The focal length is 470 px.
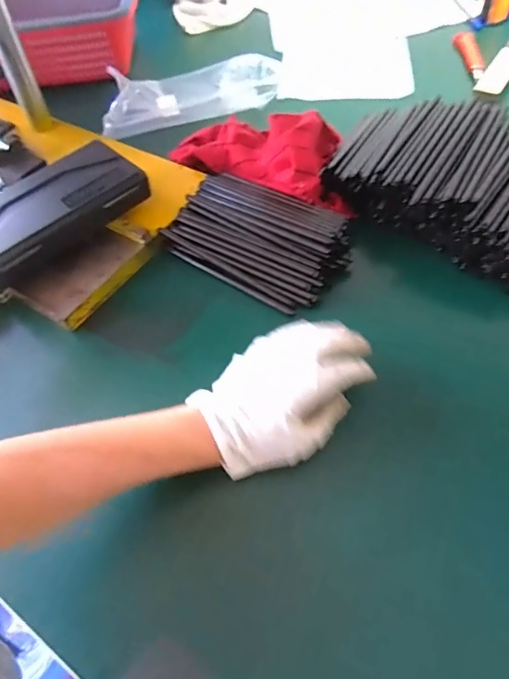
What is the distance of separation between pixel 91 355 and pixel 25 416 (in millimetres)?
80

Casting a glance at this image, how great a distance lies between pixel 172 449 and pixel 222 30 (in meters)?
0.78

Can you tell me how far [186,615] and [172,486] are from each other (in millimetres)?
89

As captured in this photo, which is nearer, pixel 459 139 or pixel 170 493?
pixel 170 493

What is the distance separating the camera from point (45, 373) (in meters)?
0.45

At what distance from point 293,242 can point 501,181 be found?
208mm

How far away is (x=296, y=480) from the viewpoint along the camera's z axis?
373 mm

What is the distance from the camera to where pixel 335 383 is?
0.36 metres

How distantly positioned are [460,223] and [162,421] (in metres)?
0.33

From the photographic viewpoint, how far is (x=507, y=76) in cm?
59.6

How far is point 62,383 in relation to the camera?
442 millimetres

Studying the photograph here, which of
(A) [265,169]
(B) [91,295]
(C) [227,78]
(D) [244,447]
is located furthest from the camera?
(C) [227,78]

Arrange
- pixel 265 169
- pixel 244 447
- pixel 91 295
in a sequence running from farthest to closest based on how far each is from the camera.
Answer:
pixel 265 169
pixel 91 295
pixel 244 447

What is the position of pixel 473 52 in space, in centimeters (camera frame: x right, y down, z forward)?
(31.4, -41.2, 66.9)

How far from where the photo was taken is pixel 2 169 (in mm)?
552

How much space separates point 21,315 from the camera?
1.593ft

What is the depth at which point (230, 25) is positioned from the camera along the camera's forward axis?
0.81 metres

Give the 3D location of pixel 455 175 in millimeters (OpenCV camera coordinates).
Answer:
(195, -159, 451)

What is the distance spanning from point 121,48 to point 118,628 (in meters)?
0.76

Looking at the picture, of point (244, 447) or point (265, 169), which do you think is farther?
point (265, 169)

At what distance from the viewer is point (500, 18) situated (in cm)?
70.6

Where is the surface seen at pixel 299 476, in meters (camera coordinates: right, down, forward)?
(0.037, 0.111, 0.377)

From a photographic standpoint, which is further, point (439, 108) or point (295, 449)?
point (439, 108)
